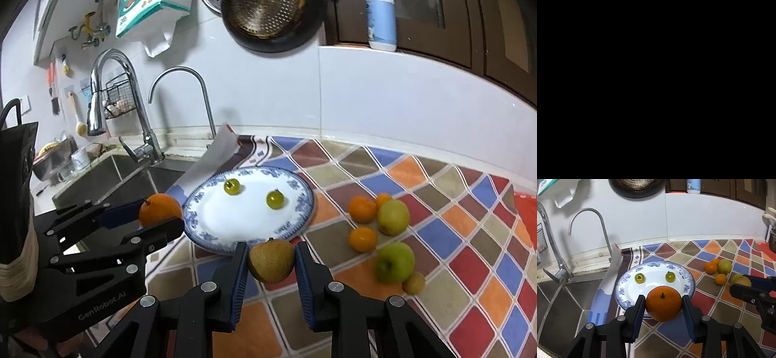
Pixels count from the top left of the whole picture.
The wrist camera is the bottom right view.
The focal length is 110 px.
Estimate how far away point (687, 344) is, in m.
0.169
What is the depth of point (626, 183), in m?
0.271
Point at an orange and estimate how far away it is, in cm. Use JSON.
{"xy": [663, 304], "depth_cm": 10.1}
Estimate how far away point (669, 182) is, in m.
0.371
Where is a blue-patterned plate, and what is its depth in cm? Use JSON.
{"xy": [689, 281], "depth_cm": 29.4}
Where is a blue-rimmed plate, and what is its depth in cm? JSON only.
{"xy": [625, 289], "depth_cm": 29.0}
